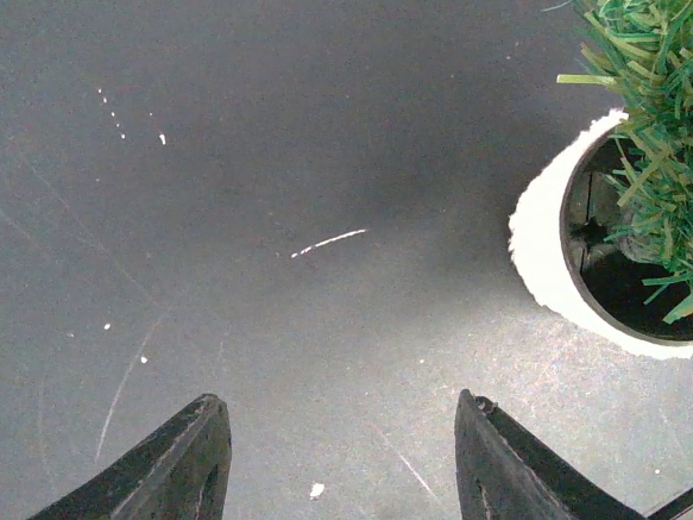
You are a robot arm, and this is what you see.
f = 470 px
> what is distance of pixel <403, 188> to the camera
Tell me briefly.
24.7 cm.
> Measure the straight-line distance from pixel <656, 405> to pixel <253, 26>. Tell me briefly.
About 29.8 cm, straight-line.
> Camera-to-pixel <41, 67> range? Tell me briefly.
Maybe 23.8 cm.
